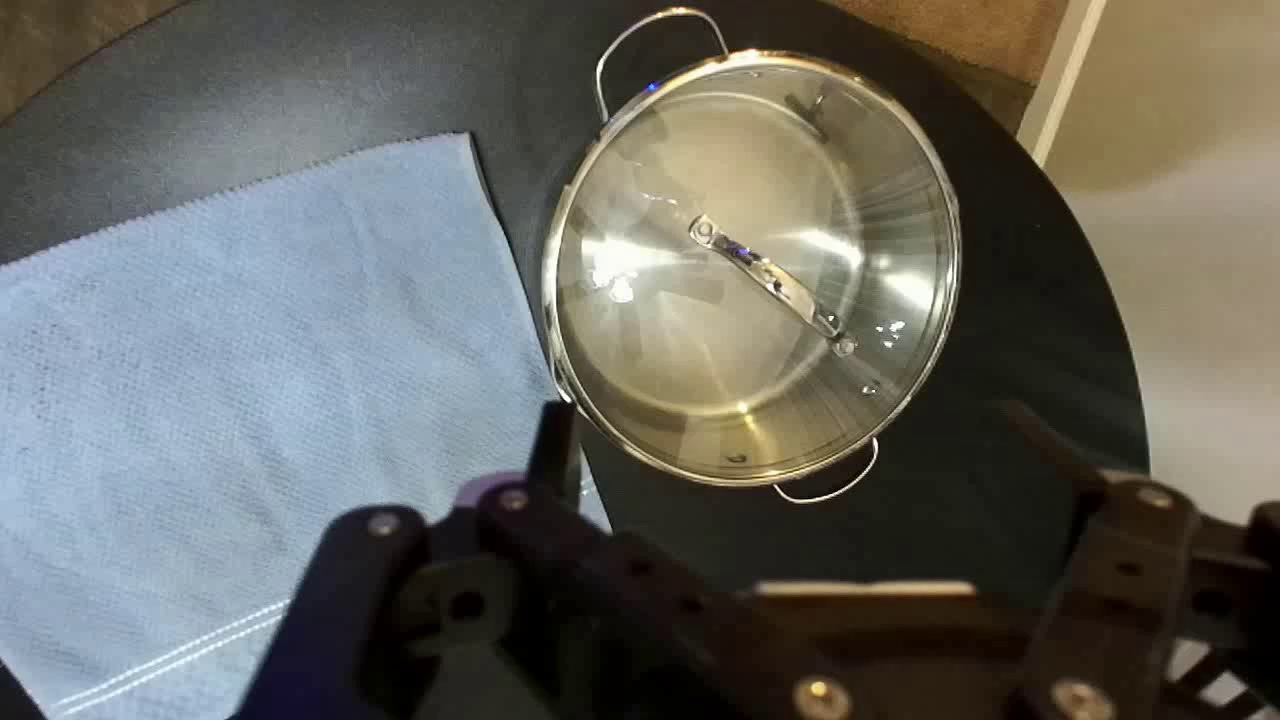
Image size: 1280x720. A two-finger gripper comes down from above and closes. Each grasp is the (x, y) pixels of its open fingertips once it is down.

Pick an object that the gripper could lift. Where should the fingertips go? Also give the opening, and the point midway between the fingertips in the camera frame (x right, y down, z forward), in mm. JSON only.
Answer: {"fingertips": [[603, 468], [649, 397]], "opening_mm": 54, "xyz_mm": [-12, 44, 456]}

